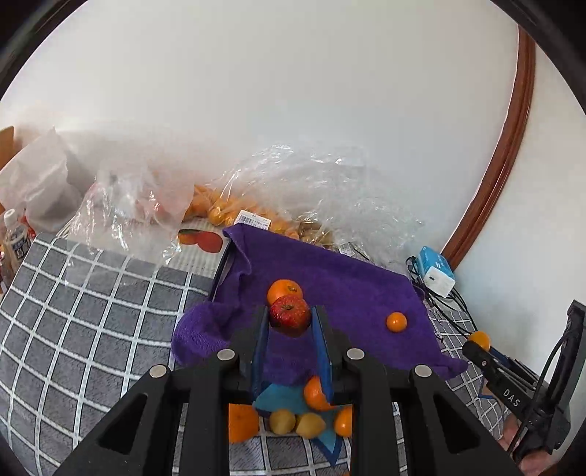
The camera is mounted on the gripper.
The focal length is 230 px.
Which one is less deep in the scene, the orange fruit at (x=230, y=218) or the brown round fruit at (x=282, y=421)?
the brown round fruit

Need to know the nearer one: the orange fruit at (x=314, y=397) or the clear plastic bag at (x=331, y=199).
the orange fruit

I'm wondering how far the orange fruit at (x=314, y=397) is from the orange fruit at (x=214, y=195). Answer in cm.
34.1 centimetres

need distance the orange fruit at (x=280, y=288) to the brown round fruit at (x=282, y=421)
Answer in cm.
14.7 centimetres

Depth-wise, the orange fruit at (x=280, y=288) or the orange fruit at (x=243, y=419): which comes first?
the orange fruit at (x=243, y=419)

